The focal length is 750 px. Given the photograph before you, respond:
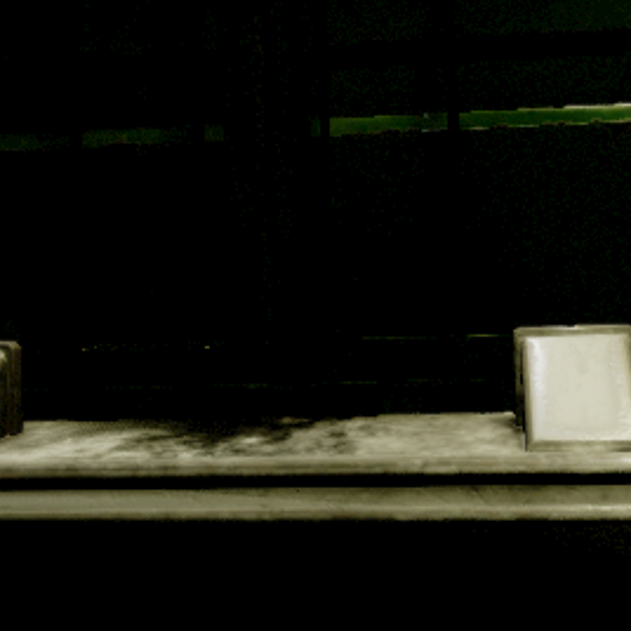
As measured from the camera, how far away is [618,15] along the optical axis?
1.94 m

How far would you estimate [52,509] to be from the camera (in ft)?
6.39

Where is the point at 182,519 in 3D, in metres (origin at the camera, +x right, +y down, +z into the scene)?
(-0.28, 0.45, 1.85)

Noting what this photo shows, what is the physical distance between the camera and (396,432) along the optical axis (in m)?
1.99

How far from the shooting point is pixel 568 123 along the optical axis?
6.58 feet

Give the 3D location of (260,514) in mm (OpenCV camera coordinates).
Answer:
(-102, 439, 1809)

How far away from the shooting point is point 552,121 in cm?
202

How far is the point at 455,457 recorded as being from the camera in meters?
1.71

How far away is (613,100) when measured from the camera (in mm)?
1994

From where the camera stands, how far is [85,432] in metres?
2.27

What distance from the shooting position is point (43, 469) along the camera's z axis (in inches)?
76.2
